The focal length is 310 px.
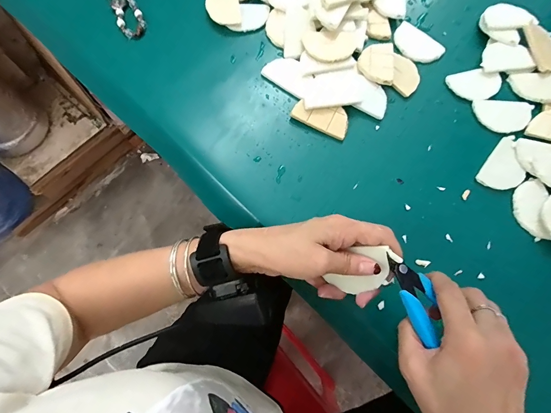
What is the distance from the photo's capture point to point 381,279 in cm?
27.8

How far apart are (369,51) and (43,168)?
1044 millimetres

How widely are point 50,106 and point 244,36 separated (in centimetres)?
94.9

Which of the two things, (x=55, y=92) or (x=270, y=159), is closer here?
(x=270, y=159)

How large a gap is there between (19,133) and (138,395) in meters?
1.062

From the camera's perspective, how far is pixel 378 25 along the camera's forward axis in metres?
0.422

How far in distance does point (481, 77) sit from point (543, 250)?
221 millimetres

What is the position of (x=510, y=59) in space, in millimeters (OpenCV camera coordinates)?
(303, -189, 405)

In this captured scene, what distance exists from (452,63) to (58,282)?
51.8 centimetres

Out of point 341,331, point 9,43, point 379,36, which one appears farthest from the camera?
point 9,43

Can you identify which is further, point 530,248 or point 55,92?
point 55,92

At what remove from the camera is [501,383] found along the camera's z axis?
0.214 m

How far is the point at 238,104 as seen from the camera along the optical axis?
1.262 feet

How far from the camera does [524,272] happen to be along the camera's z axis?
0.338 m

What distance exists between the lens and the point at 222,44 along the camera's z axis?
414 millimetres

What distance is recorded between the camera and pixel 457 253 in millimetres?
342

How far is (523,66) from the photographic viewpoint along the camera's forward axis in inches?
15.89

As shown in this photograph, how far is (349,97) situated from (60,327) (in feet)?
1.237

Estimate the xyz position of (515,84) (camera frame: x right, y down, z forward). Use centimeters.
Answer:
(30.4, -15.5, 39.9)

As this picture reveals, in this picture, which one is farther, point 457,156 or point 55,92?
point 55,92

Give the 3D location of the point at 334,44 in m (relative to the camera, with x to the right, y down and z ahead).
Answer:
(0.074, -0.205, 0.397)

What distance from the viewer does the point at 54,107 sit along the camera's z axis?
1.055m

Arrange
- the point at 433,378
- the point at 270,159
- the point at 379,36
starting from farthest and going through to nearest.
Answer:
the point at 379,36 > the point at 270,159 > the point at 433,378
